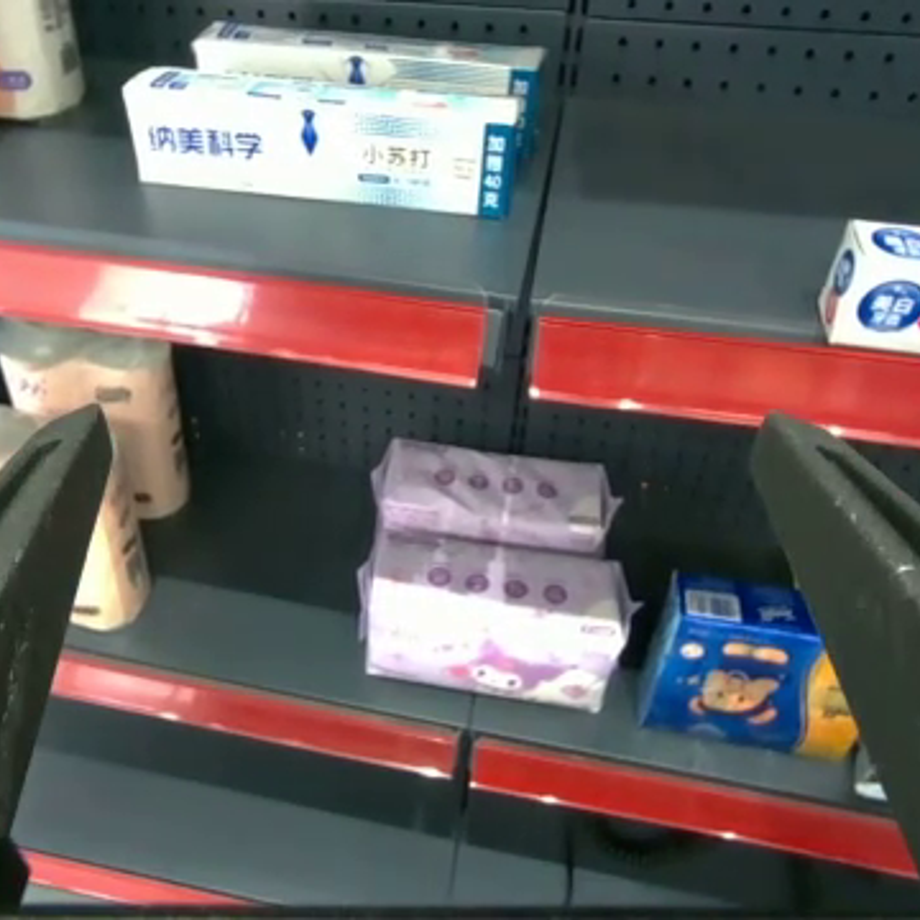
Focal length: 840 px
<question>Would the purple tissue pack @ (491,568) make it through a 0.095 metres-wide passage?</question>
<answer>nope</answer>
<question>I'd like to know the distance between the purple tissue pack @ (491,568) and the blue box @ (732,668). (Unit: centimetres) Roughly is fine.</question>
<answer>19 centimetres</answer>
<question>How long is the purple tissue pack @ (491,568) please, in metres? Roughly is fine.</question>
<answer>0.21 metres</answer>
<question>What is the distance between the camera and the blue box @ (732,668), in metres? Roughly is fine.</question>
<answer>0.62 metres</answer>
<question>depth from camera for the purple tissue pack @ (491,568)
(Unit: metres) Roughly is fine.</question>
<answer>0.68 metres</answer>
